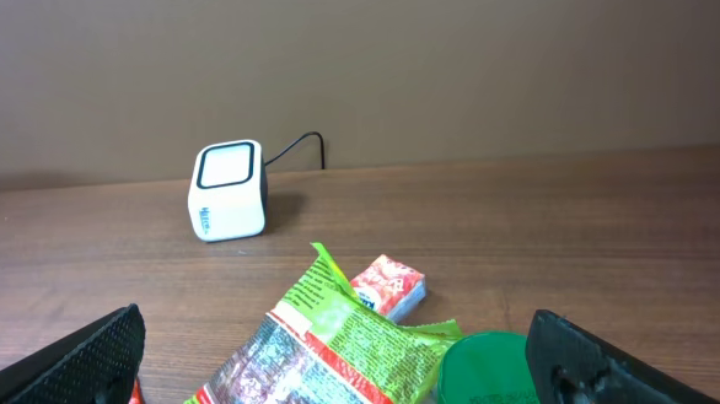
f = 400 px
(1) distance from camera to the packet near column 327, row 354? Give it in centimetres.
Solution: 25.5 centimeters.
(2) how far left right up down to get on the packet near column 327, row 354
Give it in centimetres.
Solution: 0.6 centimeters to the left / 13.6 centimeters down.
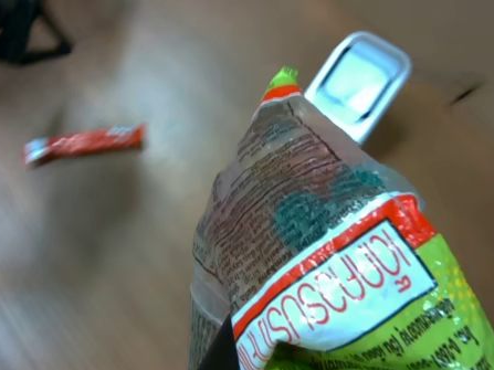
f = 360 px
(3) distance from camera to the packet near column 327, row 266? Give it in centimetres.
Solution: 7.0 centimeters.
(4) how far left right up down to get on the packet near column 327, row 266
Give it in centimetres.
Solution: 1.5 centimeters to the right / 3.0 centimeters up.
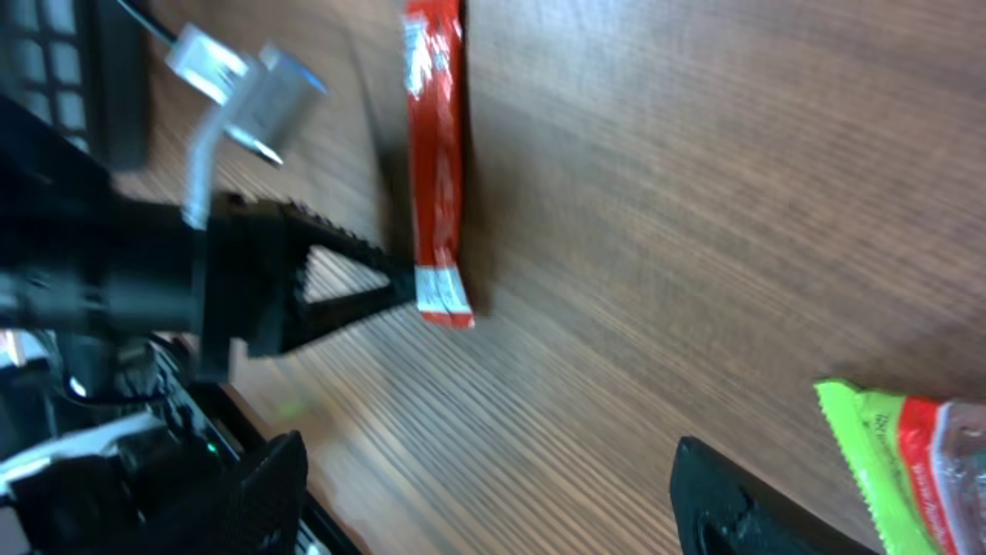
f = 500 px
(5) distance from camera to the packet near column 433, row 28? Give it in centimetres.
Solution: 22.1 centimeters.
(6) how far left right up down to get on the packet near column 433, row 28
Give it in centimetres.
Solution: 2.5 centimeters to the left / 7.9 centimeters up.
